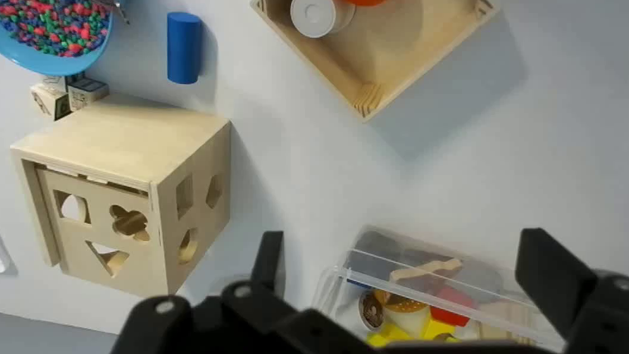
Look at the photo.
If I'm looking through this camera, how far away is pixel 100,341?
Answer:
76.5 cm
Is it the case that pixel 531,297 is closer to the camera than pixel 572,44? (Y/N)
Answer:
Y
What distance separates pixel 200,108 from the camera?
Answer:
47.7 cm
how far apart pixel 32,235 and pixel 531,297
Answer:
73.2 cm
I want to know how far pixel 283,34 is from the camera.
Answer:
35.2 cm
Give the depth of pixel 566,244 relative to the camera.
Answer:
44.1 cm
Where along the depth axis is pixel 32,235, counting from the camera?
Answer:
67.3 cm
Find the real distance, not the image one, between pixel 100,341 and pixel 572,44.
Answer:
81.8 cm
